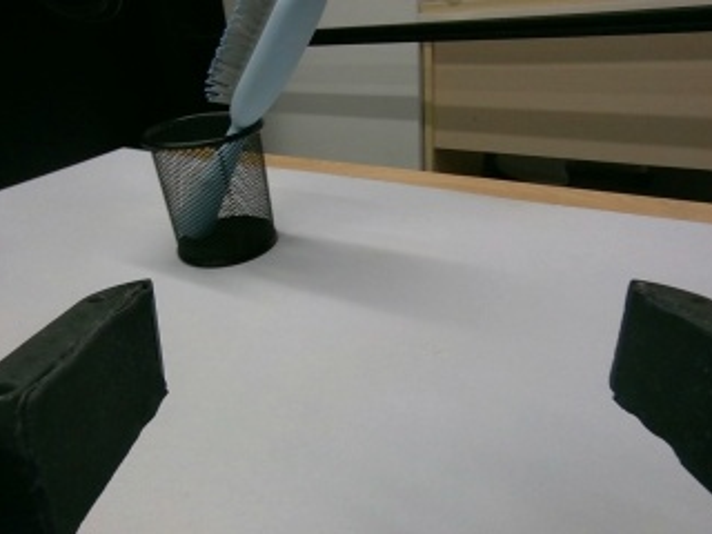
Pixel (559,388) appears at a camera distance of 22.9 cm.
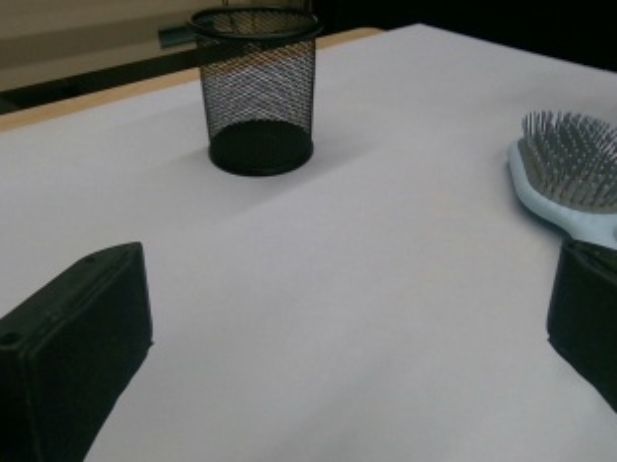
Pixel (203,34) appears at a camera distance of 26.6 cm.
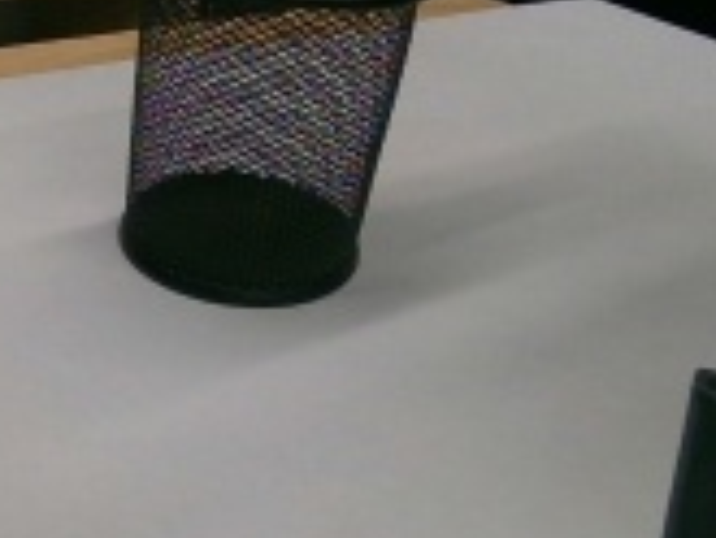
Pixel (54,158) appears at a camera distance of 36.7 cm.
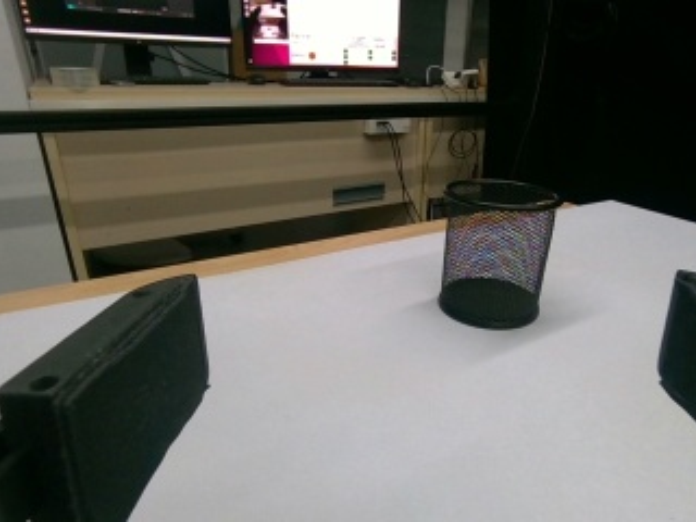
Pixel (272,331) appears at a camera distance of 36.0 cm.
